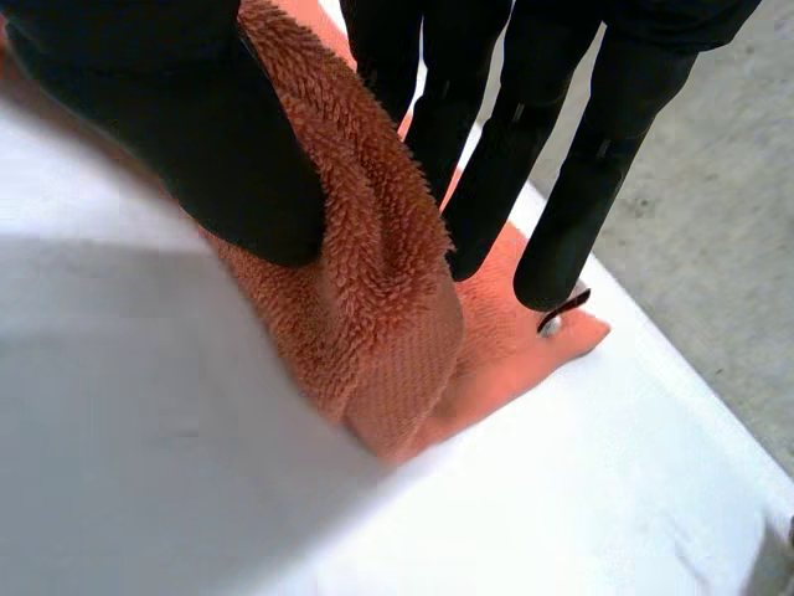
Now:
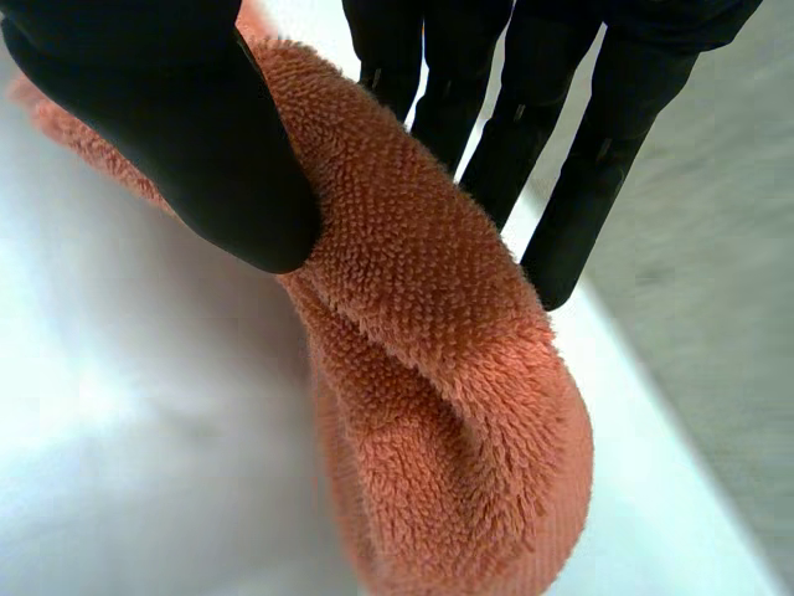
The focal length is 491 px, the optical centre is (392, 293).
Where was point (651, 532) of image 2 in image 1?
[703, 436]
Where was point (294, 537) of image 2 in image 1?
hidden
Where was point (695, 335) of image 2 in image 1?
[683, 262]
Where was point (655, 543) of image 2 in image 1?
[710, 446]
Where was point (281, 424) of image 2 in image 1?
hidden
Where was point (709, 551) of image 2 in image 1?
[744, 462]
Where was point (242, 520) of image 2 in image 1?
hidden
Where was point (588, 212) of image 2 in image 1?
moved
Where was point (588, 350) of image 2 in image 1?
[590, 279]
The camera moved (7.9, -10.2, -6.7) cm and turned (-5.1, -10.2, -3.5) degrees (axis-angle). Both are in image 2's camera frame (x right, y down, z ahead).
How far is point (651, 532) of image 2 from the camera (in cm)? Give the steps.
In image 1: (703, 436)
Lens distortion: small
Without the rotation = (703, 436) rotated by (5.1, 10.2, 3.5) degrees = (822, 430)
Parallax in x = 822 - 651 = 171 px
Pixels from centre = 822 - 392 = 430 px
Depth = (focal length * move right - pixels from centre * move ahead) / parallax = (491 * 7.9 - 430 * (-6.7)) / 171 = (3878.9 - (-2881)) / 171 = 6759.9 / 171 = 39.5 cm
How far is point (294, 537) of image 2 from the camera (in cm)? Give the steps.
In image 1: hidden, so can't triangulate
Estimated depth ≈ 22.5 cm
